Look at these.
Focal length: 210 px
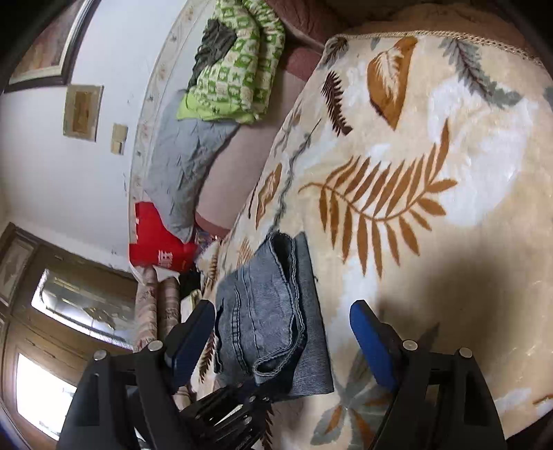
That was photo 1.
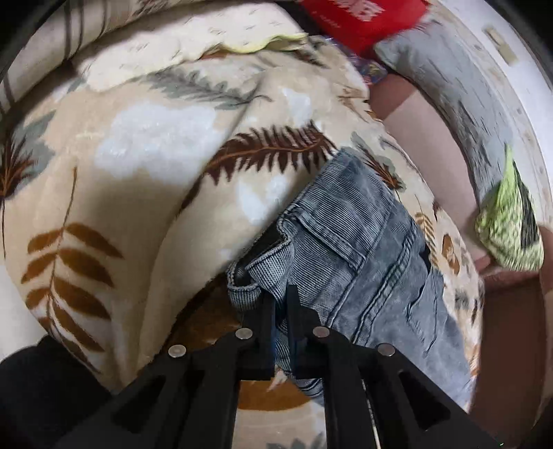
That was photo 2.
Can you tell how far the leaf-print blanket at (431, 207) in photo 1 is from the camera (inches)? 4.9
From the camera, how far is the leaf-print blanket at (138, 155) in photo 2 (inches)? 4.5
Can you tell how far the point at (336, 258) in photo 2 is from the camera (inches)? 5.2
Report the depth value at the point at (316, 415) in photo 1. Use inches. 6.4
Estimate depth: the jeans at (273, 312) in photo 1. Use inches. 9.4
